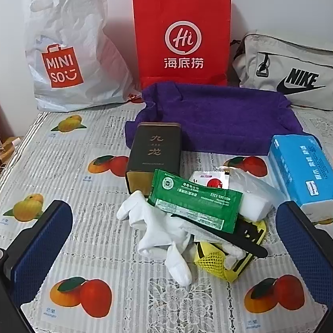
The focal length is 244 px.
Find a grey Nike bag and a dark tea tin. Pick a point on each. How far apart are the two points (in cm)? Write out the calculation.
Grey Nike bag: at (294, 74), depth ≈ 56.7 cm
Dark tea tin: at (155, 153), depth ≈ 36.9 cm
Difference in the image plane ≈ 38.7 cm
Depth difference = 56.7 - 36.9 = 19.8 cm
Distance = √(difference in the image plane² + depth difference²) = √(38.7² + 19.8²) = 43.5 cm
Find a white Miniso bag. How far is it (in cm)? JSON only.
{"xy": [68, 48], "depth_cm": 45.4}
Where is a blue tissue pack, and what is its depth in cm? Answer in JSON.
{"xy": [306, 173], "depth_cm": 33.5}
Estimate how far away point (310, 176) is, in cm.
32.9
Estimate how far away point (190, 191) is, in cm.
31.9
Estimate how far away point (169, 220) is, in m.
0.308
